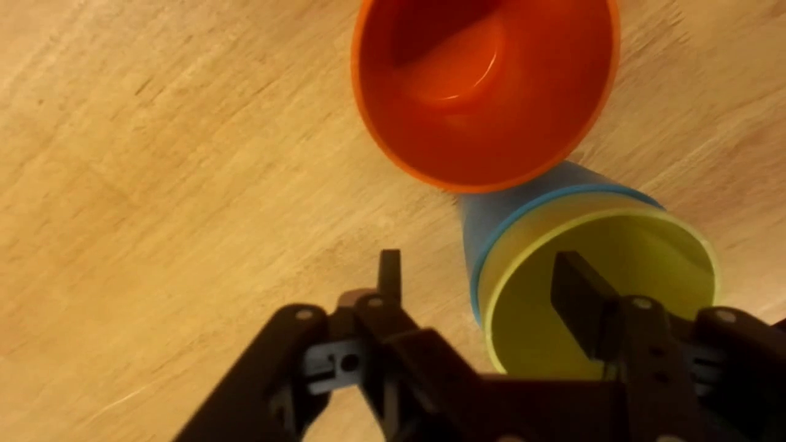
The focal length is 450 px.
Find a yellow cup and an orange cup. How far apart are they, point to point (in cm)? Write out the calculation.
Yellow cup: at (653, 272), depth ≈ 17.9 cm
Orange cup: at (484, 72), depth ≈ 20.6 cm
Offset across the image ≈ 10.8 cm
Depth offset = 20.6 − 17.9 = 2.7 cm
Straight-line distance = √(offset across the image² + depth offset²) = √(10.8² + 2.7²) = 11.1 cm
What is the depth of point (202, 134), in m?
0.217
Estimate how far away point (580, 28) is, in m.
0.139
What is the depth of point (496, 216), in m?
0.171
